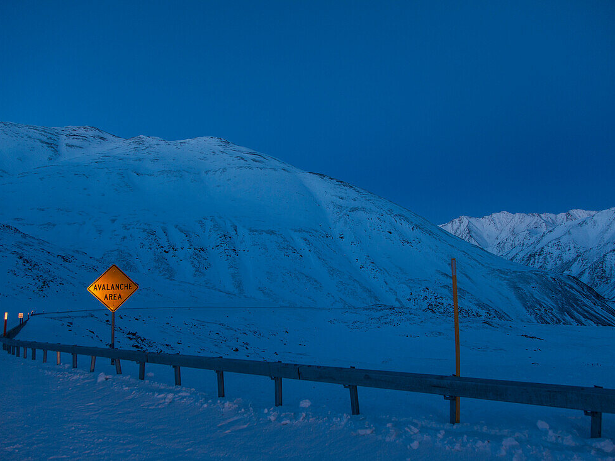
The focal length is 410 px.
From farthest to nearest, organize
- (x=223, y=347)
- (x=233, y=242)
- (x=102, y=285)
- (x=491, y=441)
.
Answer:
(x=233, y=242), (x=223, y=347), (x=102, y=285), (x=491, y=441)

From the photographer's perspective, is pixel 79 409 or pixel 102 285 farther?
pixel 102 285

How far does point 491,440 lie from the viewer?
517 centimetres

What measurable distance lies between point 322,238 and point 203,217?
23.4m

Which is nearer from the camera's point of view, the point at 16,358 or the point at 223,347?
the point at 16,358

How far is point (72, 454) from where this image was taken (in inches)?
204

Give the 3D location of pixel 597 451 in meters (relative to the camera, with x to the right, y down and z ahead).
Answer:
(3.35, 2.56, 4.72)

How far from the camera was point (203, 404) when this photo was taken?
7.42m

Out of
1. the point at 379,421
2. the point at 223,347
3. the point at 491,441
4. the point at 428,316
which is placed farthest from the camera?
the point at 428,316

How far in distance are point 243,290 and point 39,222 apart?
3835 cm

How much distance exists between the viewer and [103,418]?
674 centimetres

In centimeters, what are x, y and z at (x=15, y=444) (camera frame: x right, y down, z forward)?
(-398, 293, 549)

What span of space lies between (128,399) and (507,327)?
37.4 meters

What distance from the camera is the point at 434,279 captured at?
230 feet

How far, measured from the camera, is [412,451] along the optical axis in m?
4.97

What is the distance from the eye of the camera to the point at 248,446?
5.39m

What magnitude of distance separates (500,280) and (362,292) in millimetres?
30845

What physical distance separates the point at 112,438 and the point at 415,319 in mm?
35368

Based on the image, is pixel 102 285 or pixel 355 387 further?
pixel 102 285

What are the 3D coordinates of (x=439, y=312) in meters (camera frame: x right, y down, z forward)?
(18.98, 11.88, 58.46)

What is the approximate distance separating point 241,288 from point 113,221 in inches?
1176

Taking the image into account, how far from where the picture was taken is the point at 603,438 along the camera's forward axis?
514 cm

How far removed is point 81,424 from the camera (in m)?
6.43
